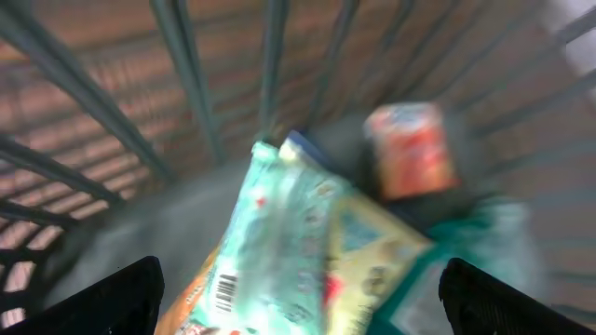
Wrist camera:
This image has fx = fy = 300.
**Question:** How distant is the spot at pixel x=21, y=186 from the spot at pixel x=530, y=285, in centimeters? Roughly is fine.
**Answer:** Estimated: 34 cm.

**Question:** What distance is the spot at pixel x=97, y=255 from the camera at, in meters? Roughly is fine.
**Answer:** Close to 0.20 m.

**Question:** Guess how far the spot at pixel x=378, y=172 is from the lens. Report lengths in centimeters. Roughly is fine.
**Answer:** I'd say 25 cm.

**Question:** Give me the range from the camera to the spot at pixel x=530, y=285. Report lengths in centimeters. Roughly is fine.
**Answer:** The spot at pixel x=530, y=285 sits about 24 cm away.

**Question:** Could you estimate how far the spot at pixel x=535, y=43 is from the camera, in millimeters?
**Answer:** Maybe 194 mm.

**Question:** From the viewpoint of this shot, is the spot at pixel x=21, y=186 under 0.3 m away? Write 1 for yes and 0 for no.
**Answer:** 1

